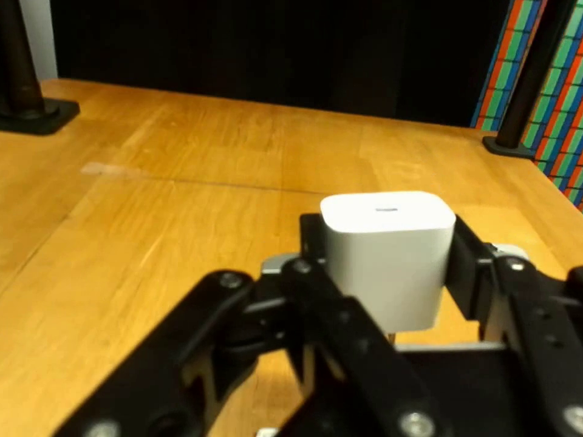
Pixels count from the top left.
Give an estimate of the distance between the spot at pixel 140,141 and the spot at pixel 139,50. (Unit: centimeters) 19.1 cm
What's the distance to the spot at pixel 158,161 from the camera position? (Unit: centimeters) 45.1 cm
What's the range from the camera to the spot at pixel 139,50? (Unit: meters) 0.606 m
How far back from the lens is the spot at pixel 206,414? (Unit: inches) 3.5 in
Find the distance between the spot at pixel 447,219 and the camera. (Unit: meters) 0.143 m
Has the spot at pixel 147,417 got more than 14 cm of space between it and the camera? no
